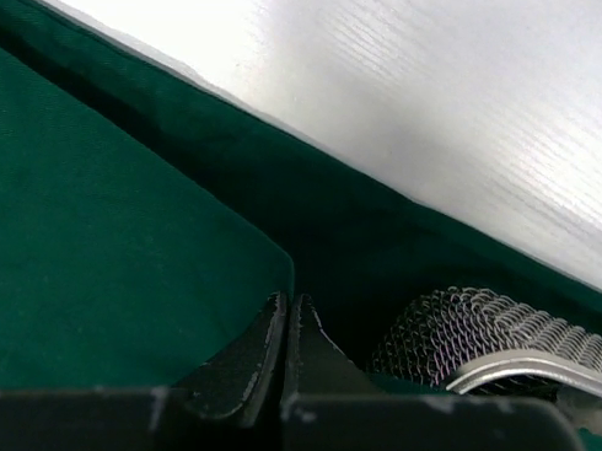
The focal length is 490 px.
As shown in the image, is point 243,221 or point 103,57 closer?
point 103,57

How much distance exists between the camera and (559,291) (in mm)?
201

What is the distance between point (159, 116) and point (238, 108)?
0.03m

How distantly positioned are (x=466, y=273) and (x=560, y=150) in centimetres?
5.9

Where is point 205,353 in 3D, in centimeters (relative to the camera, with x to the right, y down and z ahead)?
(-4.0, 5.4, 20.1)

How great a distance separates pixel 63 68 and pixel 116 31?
22 millimetres

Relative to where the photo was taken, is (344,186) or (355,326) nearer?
(344,186)

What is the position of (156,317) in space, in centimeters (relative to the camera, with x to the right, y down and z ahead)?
(-5.9, 3.8, 19.8)

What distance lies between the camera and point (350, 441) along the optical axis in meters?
0.03

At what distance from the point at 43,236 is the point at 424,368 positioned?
0.492ft

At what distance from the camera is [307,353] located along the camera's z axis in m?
0.09

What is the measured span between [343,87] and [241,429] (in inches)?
5.59

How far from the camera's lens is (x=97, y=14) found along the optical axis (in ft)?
0.52

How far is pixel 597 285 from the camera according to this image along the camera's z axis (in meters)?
0.20

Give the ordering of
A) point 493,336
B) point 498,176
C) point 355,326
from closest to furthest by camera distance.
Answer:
1. point 493,336
2. point 498,176
3. point 355,326

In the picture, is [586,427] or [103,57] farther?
[586,427]

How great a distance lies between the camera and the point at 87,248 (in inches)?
7.44

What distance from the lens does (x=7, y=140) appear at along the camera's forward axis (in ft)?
0.56

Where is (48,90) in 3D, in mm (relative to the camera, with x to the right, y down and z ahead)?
(-86, -46, 166)

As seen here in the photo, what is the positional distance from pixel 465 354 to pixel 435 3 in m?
0.11

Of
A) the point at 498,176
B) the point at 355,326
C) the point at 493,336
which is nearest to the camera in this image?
the point at 493,336

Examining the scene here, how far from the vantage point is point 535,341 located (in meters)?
0.15

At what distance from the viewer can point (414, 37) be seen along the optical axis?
164 millimetres
